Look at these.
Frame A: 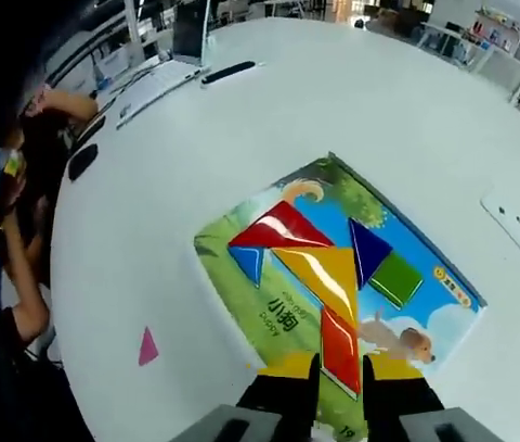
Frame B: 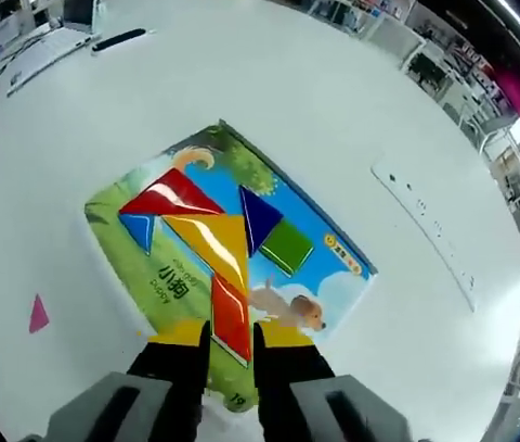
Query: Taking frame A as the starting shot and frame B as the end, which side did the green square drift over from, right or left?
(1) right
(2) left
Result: (1)
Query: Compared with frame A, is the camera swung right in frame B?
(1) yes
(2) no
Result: (1)
